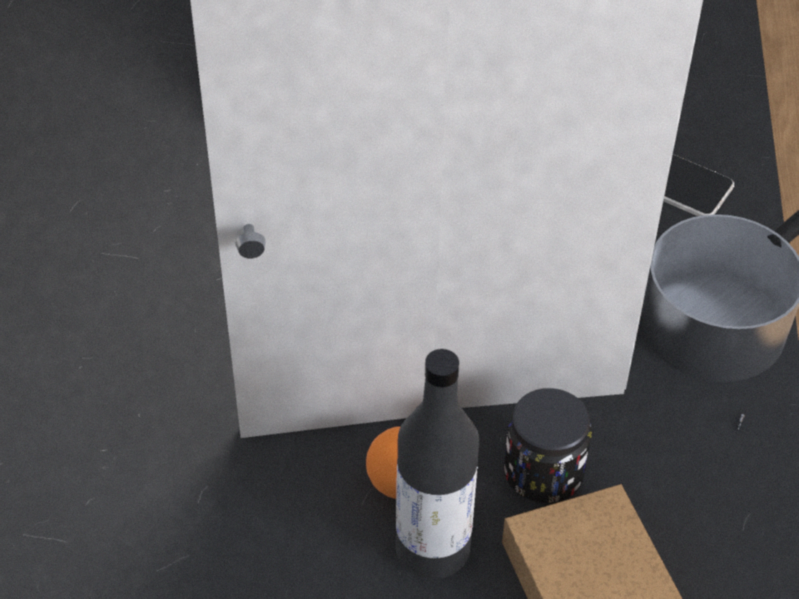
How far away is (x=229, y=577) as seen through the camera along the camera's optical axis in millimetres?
1541

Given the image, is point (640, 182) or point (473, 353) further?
point (473, 353)

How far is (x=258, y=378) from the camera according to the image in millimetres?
1578

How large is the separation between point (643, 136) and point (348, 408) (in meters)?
0.452

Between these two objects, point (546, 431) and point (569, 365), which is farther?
point (569, 365)

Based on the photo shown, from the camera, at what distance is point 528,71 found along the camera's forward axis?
4.358ft

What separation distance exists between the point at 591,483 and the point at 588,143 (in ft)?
1.321

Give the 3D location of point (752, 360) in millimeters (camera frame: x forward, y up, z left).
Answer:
(1689, -67, -389)

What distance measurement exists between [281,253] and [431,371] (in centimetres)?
20.6

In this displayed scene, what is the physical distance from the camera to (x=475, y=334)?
5.221 feet

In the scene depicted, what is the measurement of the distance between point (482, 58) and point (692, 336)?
0.499 metres

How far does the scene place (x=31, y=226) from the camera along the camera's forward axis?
1857 millimetres

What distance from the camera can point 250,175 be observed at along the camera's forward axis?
1362mm

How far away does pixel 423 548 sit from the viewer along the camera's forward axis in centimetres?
150.3

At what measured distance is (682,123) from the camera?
199.0cm

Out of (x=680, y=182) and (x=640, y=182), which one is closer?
(x=640, y=182)

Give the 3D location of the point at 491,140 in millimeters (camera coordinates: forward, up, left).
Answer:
(1384, 144, -83)
